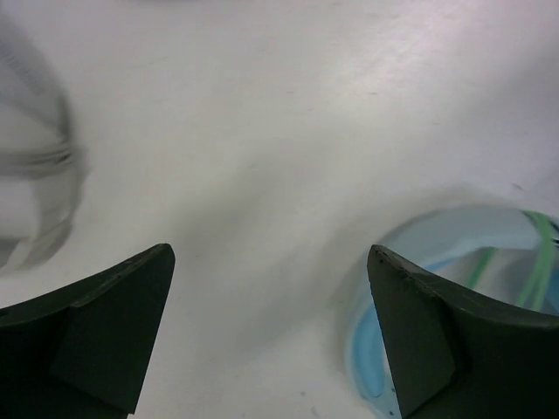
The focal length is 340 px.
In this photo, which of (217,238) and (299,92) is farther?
(217,238)

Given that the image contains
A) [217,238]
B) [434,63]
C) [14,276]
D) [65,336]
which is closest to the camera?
[65,336]

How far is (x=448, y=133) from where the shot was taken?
0.234m

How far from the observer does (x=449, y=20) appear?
0.714ft

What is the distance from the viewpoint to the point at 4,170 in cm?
20.9

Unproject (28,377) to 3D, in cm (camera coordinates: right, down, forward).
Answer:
(-5.0, 3.2, 6.7)

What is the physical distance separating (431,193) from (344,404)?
199 mm

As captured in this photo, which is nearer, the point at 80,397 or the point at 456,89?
the point at 80,397

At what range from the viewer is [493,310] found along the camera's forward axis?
0.074 m

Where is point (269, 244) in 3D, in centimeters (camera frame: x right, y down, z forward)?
(-1.0, 2.4, 27.1)

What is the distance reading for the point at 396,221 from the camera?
254 millimetres

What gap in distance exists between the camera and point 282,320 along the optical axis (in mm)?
286

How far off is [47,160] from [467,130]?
28.6cm

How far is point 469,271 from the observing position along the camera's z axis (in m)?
0.256

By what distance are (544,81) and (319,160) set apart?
6.07 inches

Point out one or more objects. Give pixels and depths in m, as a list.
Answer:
- headphones [454, 249]: 0.229 m

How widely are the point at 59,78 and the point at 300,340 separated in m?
0.283

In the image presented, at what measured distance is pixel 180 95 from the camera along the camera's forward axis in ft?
0.823
